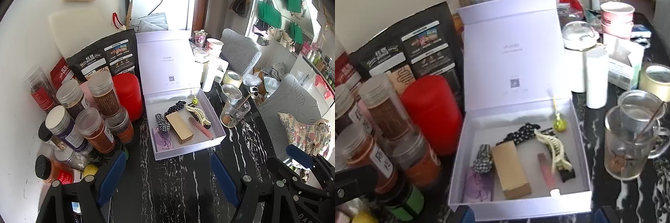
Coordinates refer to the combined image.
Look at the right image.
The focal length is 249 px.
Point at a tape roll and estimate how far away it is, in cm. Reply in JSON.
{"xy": [659, 81], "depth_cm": 56.0}
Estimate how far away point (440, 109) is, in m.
0.437
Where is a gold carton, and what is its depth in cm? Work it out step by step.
Position in the image: (513, 170)
Edges: (497, 175), (522, 166)
Size in the image = sqrt((522 - 497)**2 + (175 - 166)**2) = 27 px
True size ~ 4.6 cm
Depth = focal length * true size / size in the image = 249 * 4.6 / 27 = 42.4 cm
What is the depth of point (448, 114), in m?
0.460
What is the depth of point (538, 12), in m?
0.520
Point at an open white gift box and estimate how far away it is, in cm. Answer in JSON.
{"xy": [580, 151], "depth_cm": 42.3}
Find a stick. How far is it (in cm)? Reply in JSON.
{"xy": [653, 117], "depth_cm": 36.1}
